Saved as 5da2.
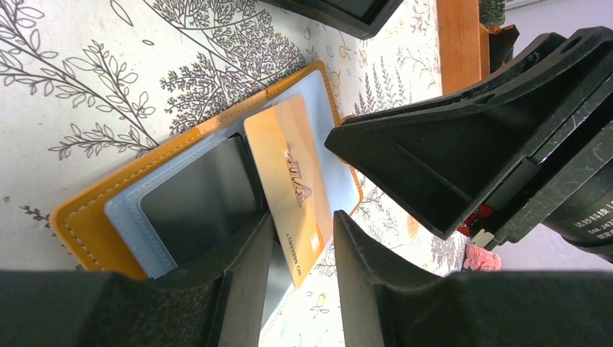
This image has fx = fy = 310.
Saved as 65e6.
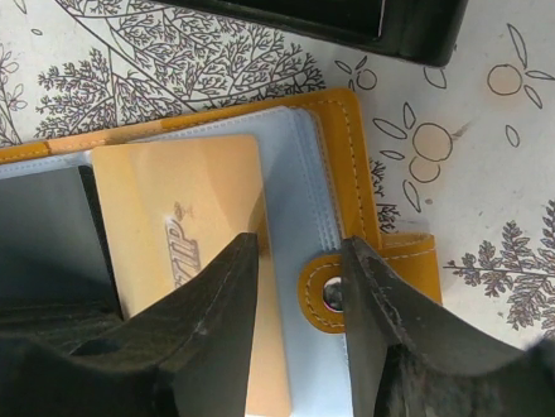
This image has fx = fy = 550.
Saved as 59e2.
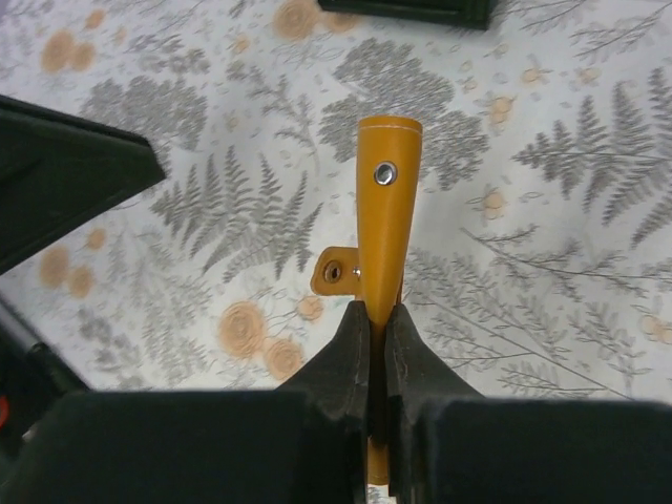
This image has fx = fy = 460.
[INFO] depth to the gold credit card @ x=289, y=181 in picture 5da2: 14.9 centimetres
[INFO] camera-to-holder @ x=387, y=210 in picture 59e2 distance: 12.3 centimetres
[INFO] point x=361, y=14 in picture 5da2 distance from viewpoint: 16.7 centimetres
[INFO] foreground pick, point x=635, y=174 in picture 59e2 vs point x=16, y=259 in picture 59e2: point x=16, y=259 in picture 59e2
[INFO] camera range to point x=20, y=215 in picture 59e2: 15.4 centimetres
